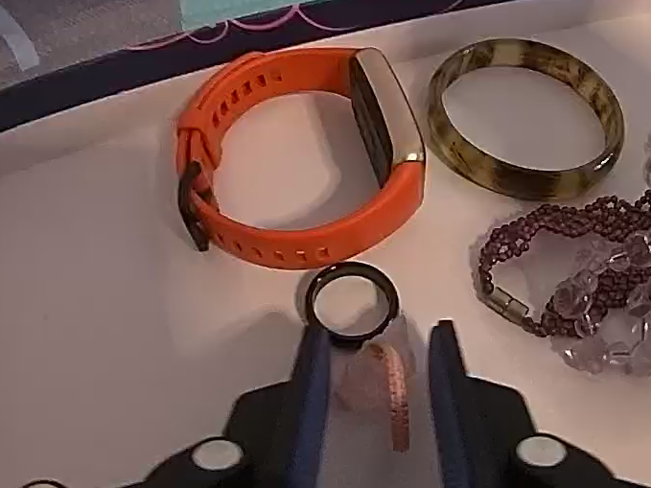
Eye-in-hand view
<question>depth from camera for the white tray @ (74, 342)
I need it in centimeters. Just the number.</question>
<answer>12.9</answer>
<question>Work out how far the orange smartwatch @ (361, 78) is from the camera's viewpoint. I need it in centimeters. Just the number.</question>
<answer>15.5</answer>
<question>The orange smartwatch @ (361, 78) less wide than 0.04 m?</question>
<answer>No</answer>
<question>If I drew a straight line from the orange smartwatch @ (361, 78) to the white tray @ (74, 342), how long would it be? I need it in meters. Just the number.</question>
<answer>0.101</answer>
